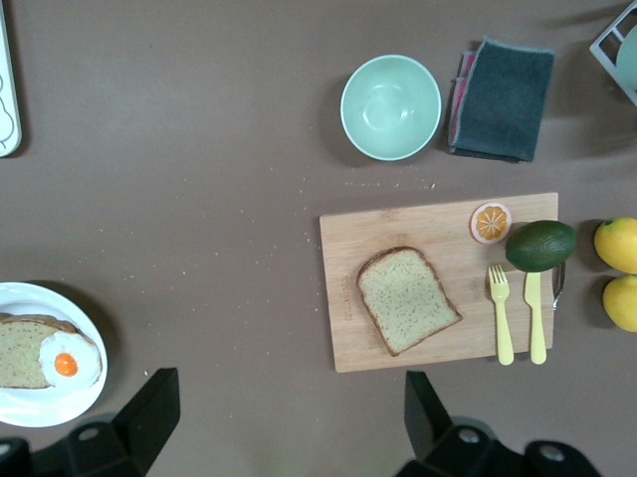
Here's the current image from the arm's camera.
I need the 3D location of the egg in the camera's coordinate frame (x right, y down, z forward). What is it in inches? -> (-13.7, 6.5, 20.9)
